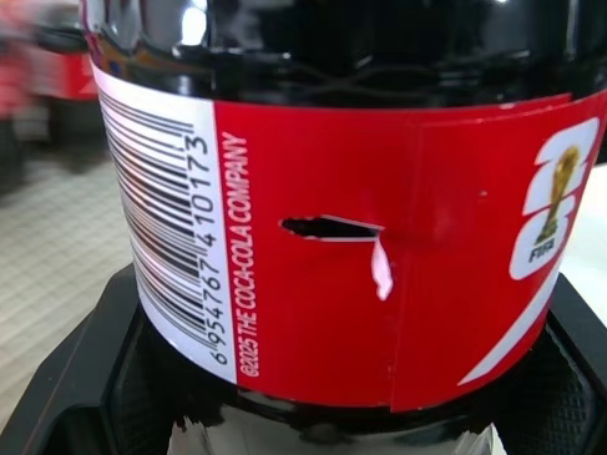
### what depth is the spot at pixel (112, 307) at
0.068 meters.

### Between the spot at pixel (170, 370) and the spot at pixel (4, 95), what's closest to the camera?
The spot at pixel (170, 370).

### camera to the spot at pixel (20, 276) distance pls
0.279 meters.

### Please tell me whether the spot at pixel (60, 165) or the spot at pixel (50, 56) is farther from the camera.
The spot at pixel (60, 165).

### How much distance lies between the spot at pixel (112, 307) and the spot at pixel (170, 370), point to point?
0.013 meters.

